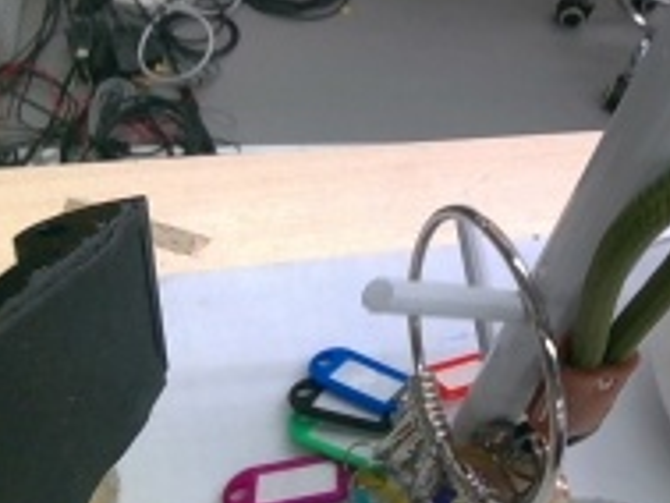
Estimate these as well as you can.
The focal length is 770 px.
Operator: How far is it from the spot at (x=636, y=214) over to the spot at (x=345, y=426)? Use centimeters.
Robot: It's about 18.8 cm.
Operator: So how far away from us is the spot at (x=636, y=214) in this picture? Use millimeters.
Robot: 133 mm or so.
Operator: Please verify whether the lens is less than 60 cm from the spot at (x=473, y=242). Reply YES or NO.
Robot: YES.
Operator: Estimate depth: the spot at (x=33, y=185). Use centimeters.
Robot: Its depth is about 38.6 cm.
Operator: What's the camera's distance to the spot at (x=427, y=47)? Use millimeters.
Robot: Approximately 1408 mm.
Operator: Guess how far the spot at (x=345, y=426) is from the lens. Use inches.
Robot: That's 11.8 in.
